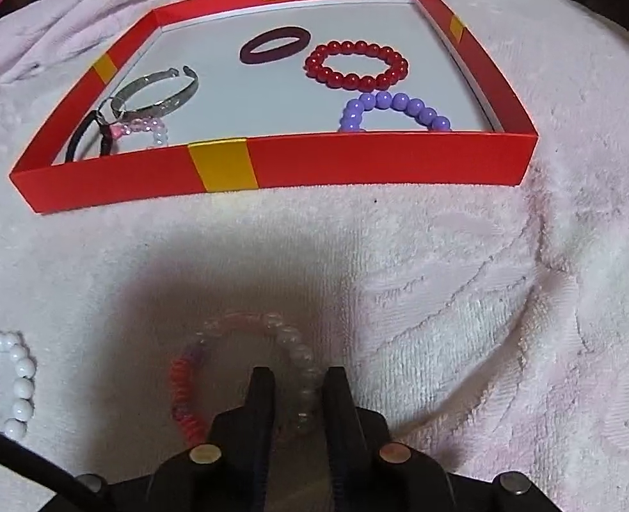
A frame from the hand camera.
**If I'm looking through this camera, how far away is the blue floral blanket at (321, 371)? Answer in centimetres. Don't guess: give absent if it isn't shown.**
absent

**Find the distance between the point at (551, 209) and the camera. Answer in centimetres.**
15.8

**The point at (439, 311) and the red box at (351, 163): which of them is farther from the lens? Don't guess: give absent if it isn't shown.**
red box at (351, 163)

